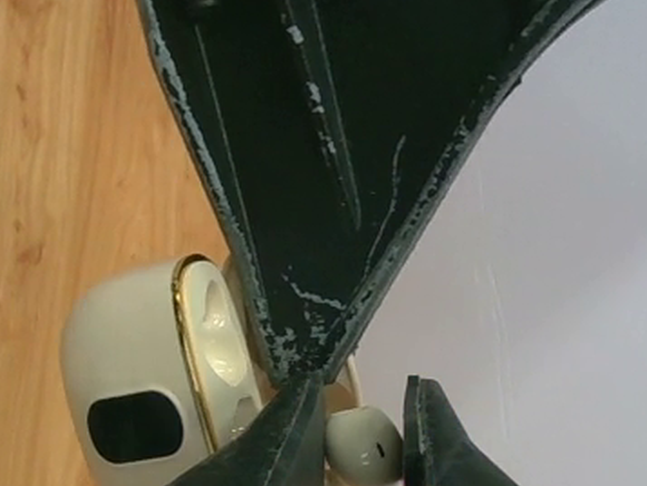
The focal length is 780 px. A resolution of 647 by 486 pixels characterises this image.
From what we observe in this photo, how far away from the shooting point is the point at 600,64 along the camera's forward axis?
0.647m

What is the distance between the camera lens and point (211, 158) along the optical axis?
0.139 m

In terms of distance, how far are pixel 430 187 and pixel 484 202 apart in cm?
52.9

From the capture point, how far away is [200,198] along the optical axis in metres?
0.708

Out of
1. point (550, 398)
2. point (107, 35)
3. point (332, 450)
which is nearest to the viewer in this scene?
point (332, 450)

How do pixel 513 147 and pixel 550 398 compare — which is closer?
pixel 550 398

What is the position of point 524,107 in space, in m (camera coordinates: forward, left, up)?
(0.666, -0.173, 0.115)

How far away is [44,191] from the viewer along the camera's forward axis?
0.551m

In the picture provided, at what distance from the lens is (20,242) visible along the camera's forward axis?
521mm

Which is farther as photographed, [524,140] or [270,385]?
[524,140]

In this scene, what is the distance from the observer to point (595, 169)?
2.009 ft

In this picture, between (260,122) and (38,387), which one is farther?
(38,387)

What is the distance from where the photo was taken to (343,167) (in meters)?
0.137

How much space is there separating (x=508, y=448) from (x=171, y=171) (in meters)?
0.360

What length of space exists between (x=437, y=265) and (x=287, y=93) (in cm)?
52.4

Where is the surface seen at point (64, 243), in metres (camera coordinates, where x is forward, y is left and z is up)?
(0.554, 0.178, -0.002)

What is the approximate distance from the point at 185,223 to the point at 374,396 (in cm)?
21.8

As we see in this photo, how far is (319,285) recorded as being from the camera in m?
0.144

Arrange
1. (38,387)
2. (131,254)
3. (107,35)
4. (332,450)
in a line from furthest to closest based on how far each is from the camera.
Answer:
(107,35)
(131,254)
(38,387)
(332,450)

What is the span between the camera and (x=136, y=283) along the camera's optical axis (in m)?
0.140

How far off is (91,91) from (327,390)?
0.522 metres

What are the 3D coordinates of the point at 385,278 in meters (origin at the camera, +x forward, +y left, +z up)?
(0.142, -0.011, -0.007)

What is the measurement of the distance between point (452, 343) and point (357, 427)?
0.489 meters
